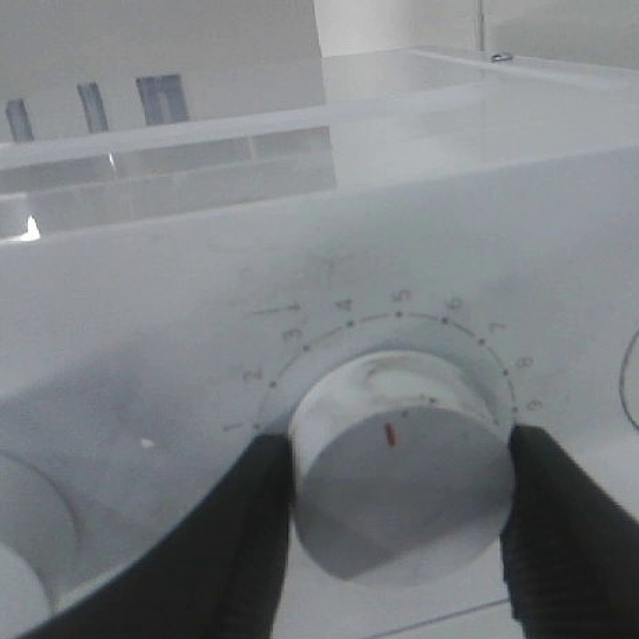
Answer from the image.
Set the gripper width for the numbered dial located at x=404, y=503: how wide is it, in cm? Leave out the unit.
3.3
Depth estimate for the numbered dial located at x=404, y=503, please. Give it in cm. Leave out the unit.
10.7
